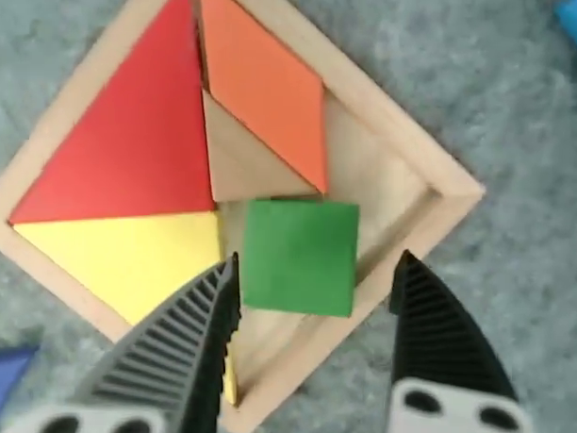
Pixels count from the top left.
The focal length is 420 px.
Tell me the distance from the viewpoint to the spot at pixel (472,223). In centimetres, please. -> 14.5
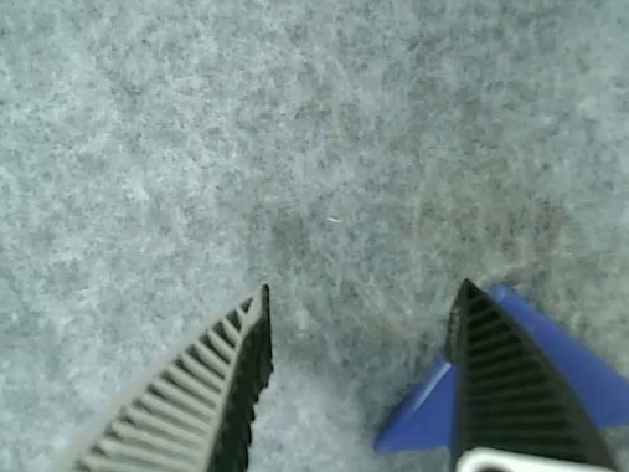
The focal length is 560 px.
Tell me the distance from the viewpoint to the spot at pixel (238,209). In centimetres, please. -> 13.6
